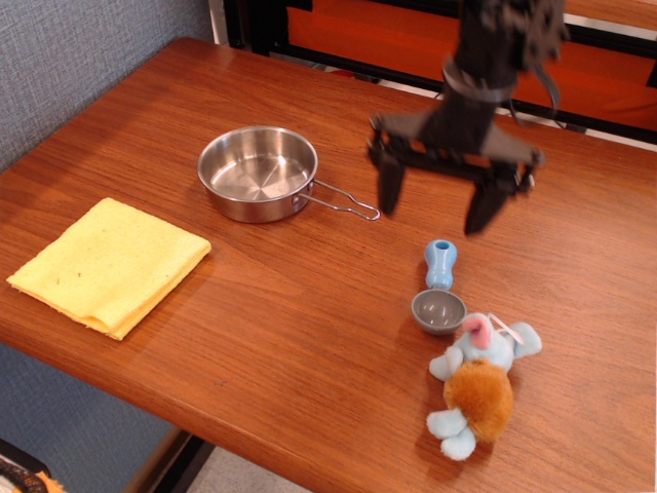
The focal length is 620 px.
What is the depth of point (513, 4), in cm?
31.0
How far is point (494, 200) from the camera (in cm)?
37.3
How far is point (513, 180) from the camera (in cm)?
36.7
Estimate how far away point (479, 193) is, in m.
0.392
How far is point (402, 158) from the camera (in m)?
0.373
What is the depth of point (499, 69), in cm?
30.8
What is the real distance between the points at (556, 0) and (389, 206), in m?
0.159
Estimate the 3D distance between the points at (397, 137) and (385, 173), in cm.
2.3
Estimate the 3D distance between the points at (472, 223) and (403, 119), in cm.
8.0
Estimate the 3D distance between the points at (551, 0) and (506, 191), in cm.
11.6
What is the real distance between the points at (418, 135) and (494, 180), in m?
0.054
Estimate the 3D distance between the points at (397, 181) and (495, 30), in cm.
11.1
